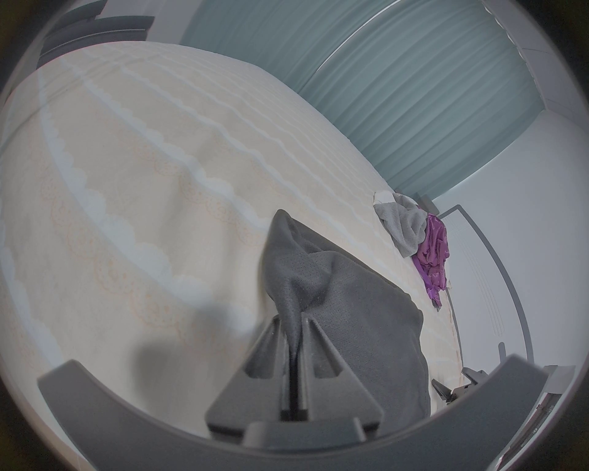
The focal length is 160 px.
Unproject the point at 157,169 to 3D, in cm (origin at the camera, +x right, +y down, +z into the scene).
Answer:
(-10.2, -5.0, 9.1)

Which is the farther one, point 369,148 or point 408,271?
point 369,148

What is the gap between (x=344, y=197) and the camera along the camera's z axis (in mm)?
283

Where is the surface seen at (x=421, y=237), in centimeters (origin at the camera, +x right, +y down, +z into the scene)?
(35.2, 0.5, 36.7)

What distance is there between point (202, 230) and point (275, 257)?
53mm

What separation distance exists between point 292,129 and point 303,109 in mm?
437

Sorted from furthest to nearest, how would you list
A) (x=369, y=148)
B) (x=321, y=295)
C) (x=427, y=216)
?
(x=369, y=148) > (x=427, y=216) > (x=321, y=295)

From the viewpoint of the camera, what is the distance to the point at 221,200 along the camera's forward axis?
0.381 ft

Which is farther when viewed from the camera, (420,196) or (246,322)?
(420,196)

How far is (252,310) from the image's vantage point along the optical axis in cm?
9.2

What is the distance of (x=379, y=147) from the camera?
1232 mm

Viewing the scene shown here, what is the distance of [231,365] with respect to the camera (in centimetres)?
6.8

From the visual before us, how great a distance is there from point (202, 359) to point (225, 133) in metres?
0.213

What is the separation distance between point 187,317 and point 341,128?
1604 millimetres

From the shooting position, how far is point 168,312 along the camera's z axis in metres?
0.063

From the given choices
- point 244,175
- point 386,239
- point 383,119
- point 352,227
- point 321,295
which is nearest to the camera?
point 321,295

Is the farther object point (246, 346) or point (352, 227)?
point (352, 227)

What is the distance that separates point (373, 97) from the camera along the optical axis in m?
0.968

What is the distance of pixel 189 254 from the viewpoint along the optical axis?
0.275 ft

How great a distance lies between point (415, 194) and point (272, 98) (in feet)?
5.676

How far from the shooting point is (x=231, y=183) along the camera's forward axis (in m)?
0.131

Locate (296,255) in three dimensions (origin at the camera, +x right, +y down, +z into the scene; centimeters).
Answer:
(0.2, 1.5, 11.7)

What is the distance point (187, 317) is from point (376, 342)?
16.4 cm
